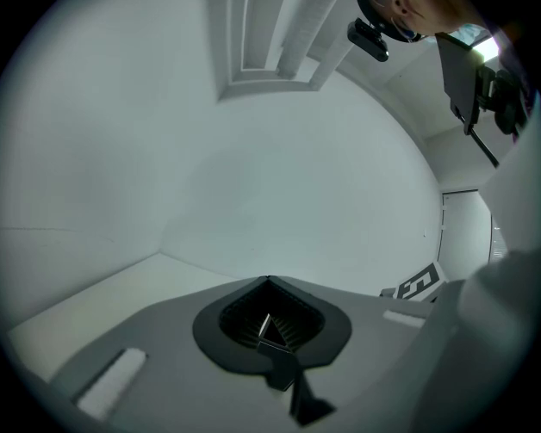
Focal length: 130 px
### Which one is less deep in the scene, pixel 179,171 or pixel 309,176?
It looks like pixel 179,171 is nearer.

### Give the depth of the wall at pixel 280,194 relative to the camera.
Close to 0.59 m.

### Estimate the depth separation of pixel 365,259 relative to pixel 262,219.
0.13 m behind.

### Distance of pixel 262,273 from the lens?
Roughly 0.58 m.

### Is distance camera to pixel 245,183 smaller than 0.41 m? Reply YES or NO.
NO

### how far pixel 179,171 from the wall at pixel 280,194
They're about 0.47 m apart.

